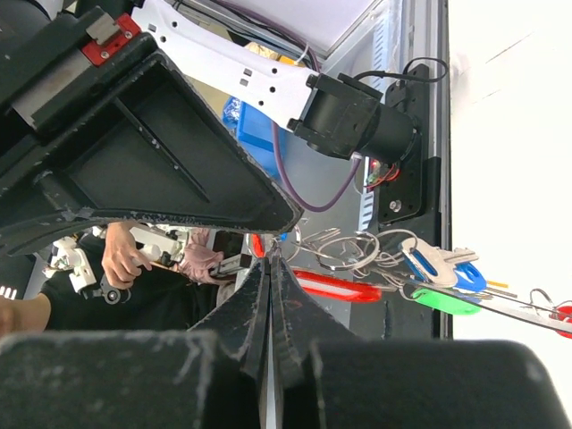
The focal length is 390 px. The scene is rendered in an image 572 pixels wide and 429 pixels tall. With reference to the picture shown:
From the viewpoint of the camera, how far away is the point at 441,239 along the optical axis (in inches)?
15.38

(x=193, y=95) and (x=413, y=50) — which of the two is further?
(x=413, y=50)

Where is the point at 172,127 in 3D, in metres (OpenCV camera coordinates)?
(-0.044, -0.034, 0.149)

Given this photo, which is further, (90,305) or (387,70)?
(90,305)

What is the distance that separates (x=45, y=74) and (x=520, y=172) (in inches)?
13.65

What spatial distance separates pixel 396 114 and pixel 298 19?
38.7 cm

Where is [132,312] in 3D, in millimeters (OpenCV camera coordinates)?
(-433, 276, 1069)

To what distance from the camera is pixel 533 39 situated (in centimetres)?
35.5

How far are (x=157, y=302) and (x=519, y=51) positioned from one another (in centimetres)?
102.7

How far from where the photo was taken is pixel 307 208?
65.9 cm

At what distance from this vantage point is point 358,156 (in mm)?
561

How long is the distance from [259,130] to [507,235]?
0.574 meters

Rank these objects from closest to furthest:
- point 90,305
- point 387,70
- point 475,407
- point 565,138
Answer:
point 475,407
point 565,138
point 387,70
point 90,305

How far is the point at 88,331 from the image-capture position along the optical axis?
1.031m

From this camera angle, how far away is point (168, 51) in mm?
394

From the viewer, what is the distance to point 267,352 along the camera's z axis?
7.1cm

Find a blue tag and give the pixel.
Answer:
[471,278]

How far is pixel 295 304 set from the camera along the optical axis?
95mm

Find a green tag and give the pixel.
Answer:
(445, 302)
